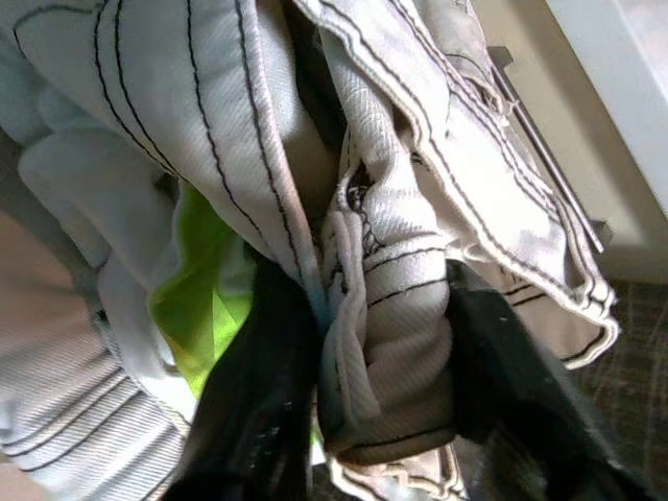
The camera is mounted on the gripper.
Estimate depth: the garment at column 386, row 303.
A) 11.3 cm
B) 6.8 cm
B) 6.8 cm
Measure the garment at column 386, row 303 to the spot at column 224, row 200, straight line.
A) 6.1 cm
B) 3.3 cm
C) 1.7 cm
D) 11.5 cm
B) 3.3 cm
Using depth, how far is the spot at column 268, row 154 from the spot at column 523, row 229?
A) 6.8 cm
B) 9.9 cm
A) 6.8 cm
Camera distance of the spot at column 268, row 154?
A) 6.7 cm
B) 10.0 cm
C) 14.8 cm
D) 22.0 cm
A) 6.7 cm
